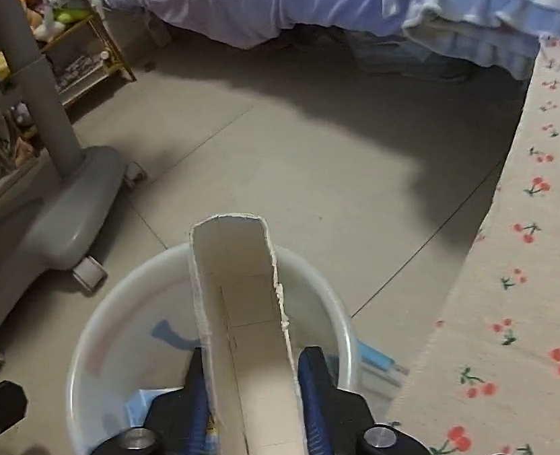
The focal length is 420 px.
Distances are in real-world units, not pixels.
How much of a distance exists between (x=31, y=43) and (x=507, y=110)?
37.72 inches

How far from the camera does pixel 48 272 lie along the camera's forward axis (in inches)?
33.50

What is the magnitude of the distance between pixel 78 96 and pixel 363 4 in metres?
1.199

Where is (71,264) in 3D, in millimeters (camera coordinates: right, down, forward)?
(-407, 69, 735)

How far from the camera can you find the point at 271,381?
106mm

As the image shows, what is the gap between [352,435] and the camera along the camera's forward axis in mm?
76

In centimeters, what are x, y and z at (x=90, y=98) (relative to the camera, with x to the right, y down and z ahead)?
(-77.0, -54.3, 152.8)

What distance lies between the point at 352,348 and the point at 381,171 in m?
0.551

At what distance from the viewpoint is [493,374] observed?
0.161m

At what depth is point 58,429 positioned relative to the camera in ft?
1.860

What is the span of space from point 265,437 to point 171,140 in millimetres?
1010

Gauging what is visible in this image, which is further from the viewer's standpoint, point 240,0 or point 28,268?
point 240,0

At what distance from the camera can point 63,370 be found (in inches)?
25.50

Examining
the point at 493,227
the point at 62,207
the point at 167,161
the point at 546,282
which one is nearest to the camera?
the point at 546,282

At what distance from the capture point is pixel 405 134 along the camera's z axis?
29.65 inches

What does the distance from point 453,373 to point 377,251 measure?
0.445 m

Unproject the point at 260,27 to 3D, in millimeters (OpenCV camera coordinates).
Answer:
(-40, -457, 869)

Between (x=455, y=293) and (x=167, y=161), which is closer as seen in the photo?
(x=455, y=293)

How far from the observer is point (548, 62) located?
0.282 meters

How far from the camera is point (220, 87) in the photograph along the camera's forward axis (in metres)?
1.142

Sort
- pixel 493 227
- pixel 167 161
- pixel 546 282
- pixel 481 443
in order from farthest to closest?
pixel 167 161 > pixel 493 227 > pixel 546 282 > pixel 481 443

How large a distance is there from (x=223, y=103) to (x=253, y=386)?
3.384 ft

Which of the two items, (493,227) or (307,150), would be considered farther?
(307,150)
